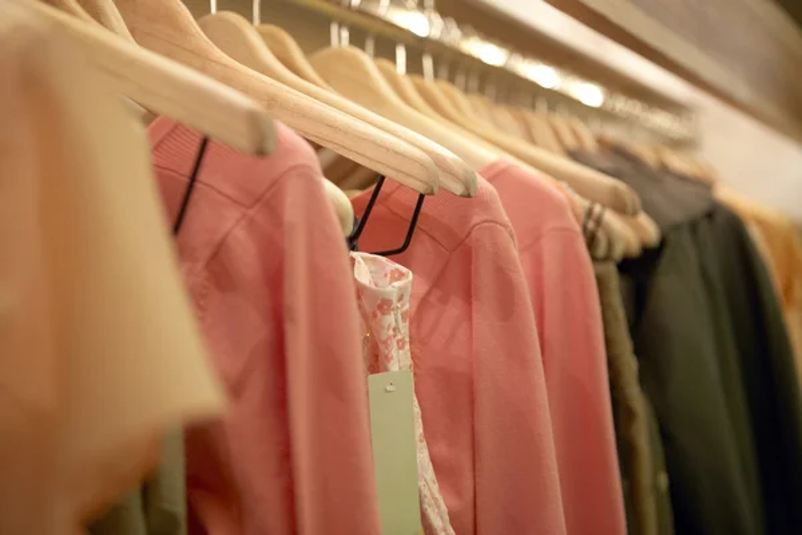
The camera sees the wooden hanger at column 273, row 68 at a depth of 0.70 m.
The 3D distance between the wooden hanger at column 273, row 68 and the spot at pixel column 451, row 209 comes to 0.15 m.
Along the camera's viewing axis, the spot at pixel column 245, row 304 is 0.58 m out.
The picture puts the spot at pixel column 134, row 292 at a depth of 0.44 m.
In camera coordinates, the spot at pixel column 451, row 209 has a depth of 0.69 m.
The spot at pixel column 245, row 304 and the spot at pixel column 134, row 292 sit about 0.15 m from each other.
